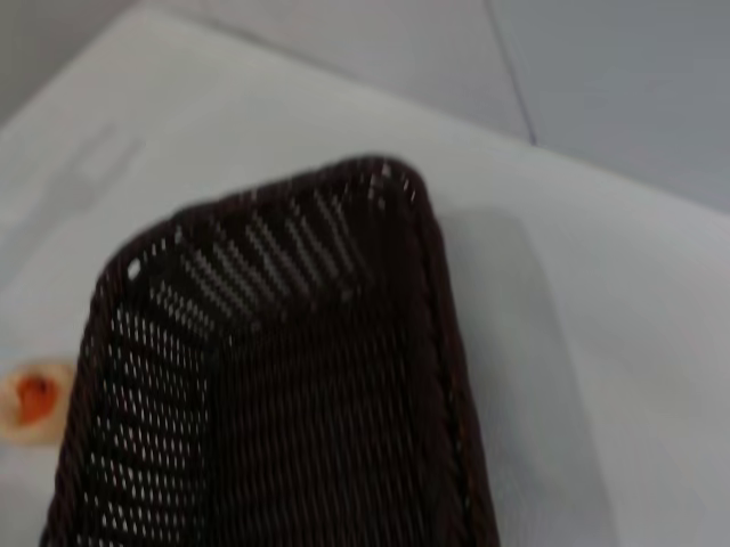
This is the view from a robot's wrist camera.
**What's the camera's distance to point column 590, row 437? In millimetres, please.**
Close to 345 millimetres.

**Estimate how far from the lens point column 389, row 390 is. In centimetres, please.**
It's 40.6 centimetres away.

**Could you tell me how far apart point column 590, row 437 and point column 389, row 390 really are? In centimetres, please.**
The distance is about 11.6 centimetres.

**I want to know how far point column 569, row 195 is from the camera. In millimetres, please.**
About 432 millimetres.

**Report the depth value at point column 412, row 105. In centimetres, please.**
Its depth is about 53.1 centimetres.

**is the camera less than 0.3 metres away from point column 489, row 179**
No

